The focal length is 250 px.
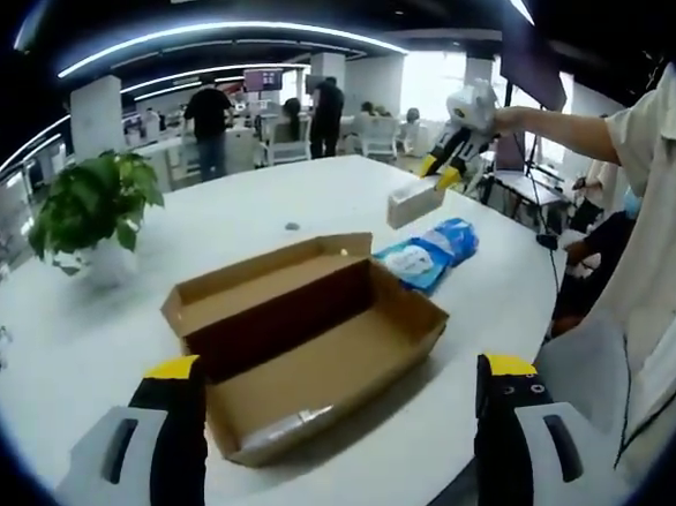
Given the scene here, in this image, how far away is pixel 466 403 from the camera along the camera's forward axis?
0.822 ft

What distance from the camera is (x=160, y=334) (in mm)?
316

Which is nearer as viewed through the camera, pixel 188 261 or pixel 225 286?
pixel 225 286

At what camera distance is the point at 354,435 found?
0.228m

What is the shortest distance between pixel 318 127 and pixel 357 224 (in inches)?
104.85

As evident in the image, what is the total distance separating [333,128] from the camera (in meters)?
2.903

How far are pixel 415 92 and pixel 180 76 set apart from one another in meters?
5.760

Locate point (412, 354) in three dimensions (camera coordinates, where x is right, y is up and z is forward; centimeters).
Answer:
(8.3, -11.4, 24.8)

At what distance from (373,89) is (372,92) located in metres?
0.102

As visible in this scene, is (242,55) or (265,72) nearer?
(265,72)

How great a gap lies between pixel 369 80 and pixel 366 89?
280mm

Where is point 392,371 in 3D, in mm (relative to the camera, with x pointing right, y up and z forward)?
(59, -128, 236)

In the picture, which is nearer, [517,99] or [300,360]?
[300,360]

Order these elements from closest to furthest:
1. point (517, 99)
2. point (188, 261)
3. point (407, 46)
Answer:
point (188, 261)
point (517, 99)
point (407, 46)

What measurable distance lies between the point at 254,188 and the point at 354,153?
2554 millimetres

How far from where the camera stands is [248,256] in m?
0.508

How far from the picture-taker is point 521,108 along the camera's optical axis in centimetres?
28.7

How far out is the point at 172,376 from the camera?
0.073 m

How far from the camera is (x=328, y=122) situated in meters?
2.816

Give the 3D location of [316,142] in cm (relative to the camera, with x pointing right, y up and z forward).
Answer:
(-27.9, 142.9, 291.8)

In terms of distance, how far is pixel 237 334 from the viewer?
0.277 metres

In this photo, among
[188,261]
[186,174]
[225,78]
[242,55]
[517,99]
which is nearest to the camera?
[188,261]

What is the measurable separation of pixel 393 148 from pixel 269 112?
1795 millimetres
